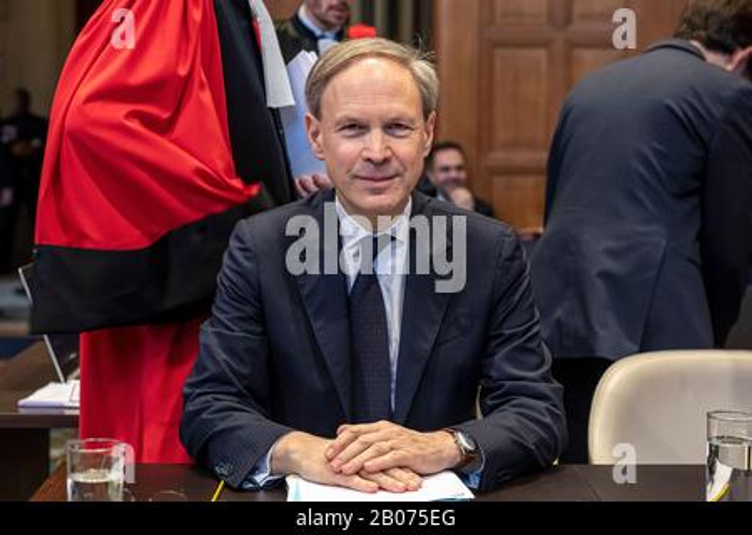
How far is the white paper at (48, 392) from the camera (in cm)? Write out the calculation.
Endpoints: (18, 401), (79, 401)
Physical size ≈ 13.2 cm
Size in pixels = 79 - 18 = 61 px
Focal length ≈ 1270 px
Depth = focal length × physical size / size in pixels = 1270 × 13.2 / 61 = 274.8 cm
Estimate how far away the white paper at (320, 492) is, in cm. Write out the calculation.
Endpoints: (286, 490), (466, 485)
Physical size ≈ 23.0 cm
Size in pixels = √((466 - 286)² + (490 - 485)²) = 180 px
Depth = focal length × physical size / size in pixels = 1270 × 23.0 / 180 = 162.3 cm
